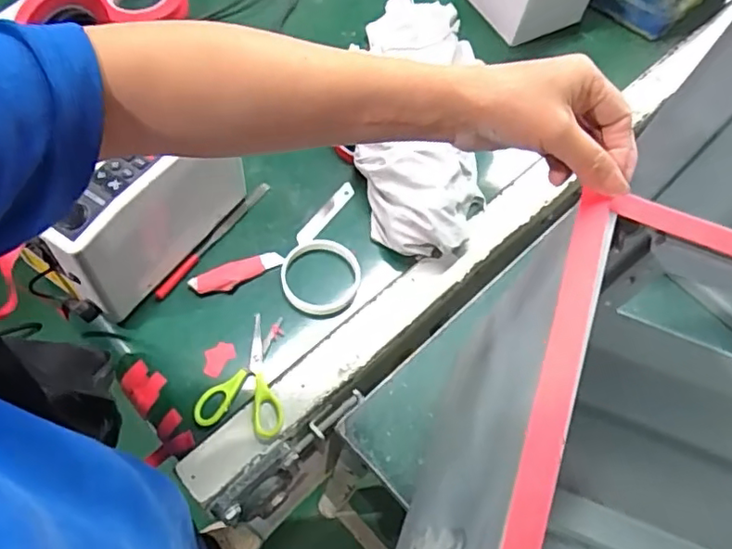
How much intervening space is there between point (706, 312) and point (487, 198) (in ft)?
0.90

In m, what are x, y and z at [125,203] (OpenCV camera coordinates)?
(-0.208, -0.061, 0.506)

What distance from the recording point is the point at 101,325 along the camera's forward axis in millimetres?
593

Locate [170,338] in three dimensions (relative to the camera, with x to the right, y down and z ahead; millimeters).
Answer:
(-197, 65, 592)

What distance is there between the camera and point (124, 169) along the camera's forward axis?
50.9 centimetres

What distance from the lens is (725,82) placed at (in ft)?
1.71

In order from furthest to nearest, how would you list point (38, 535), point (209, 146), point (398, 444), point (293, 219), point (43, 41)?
point (293, 219), point (398, 444), point (209, 146), point (43, 41), point (38, 535)

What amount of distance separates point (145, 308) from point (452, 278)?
327 mm

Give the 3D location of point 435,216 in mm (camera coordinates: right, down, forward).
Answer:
(72, -60, 620)

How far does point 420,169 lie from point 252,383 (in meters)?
0.29

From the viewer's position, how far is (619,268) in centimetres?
39.5

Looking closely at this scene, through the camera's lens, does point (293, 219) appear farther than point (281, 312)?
Yes

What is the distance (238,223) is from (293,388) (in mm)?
211

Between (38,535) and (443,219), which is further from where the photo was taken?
(443,219)

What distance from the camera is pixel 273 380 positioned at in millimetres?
582

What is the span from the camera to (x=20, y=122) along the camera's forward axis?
0.26 m

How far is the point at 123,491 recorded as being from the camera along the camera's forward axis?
1.282 ft

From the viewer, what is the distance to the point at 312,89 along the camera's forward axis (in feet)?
1.01

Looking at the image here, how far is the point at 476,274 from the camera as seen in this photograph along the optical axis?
2.212ft

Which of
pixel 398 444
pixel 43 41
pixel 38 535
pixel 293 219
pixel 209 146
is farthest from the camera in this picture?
pixel 293 219

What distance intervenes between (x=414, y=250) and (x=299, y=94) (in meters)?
0.36

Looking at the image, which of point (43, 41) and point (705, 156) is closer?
point (43, 41)

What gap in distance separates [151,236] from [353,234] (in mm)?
225
